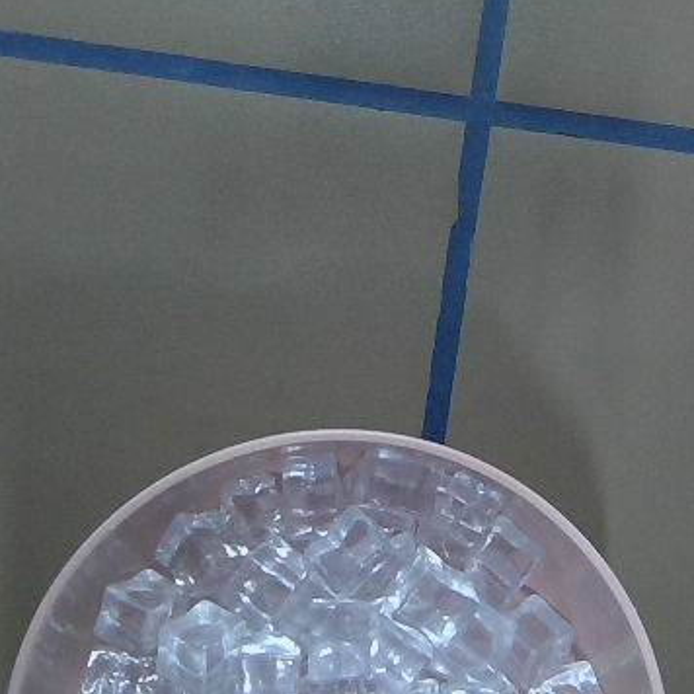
Suppose the ice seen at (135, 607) gets nudged to the right in the picture; would it end up more centred?
Answer:
yes
To put the ice at the image centre by sliding the object itself, should it move right or left?
Answer:
right
